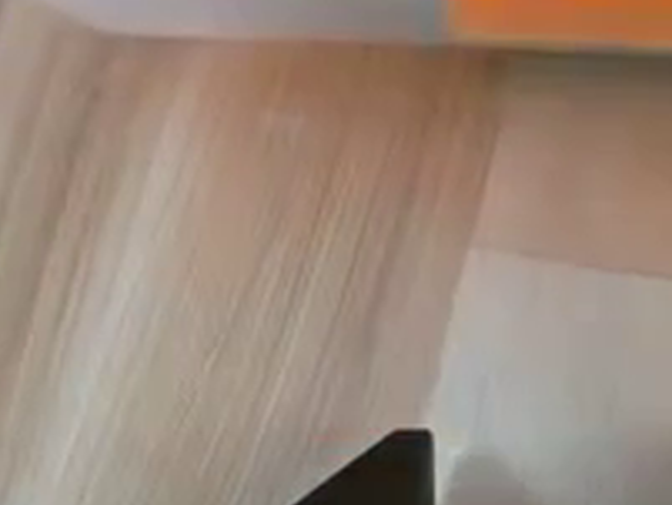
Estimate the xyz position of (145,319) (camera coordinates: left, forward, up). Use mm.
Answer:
(22, 131, -8)

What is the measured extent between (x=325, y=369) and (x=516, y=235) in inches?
1.01

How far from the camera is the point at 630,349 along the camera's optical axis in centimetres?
10.8

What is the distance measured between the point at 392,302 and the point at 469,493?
0.074 ft

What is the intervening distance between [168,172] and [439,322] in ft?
0.131

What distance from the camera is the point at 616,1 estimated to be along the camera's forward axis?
94mm

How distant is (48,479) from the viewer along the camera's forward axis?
13.0 centimetres

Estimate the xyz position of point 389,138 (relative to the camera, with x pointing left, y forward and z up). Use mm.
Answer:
(-7, 125, 13)

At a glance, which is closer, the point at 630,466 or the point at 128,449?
the point at 630,466

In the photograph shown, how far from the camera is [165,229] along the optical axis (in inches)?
5.25

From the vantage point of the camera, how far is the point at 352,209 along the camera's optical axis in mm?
125

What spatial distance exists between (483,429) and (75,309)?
0.053m

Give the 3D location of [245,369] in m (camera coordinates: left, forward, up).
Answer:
(0.010, 0.125, -0.013)

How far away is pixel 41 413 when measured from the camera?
133 millimetres

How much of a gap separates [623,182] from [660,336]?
1.7 cm

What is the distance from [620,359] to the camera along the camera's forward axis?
0.357ft

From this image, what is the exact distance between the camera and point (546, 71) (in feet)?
0.389

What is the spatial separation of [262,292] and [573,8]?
5.0cm

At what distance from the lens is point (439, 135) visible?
122 millimetres
